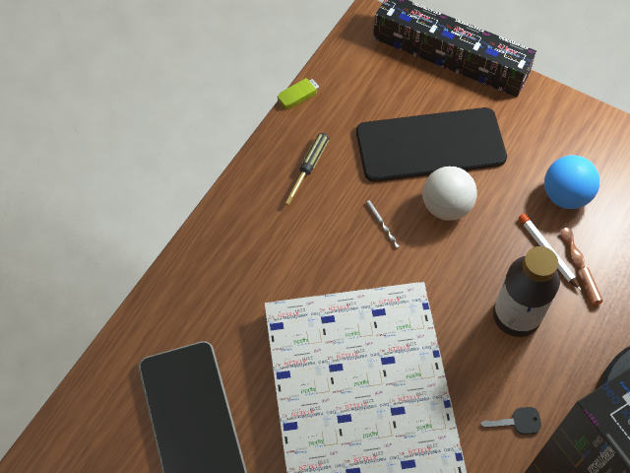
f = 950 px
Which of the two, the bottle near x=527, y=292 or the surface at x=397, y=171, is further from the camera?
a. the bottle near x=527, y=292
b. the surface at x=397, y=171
b
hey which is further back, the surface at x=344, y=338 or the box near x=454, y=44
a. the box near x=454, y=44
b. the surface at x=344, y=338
a
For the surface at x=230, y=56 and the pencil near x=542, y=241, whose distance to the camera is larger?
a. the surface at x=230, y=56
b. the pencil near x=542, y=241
a
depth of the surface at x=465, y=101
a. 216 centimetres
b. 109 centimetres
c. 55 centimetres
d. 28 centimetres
b
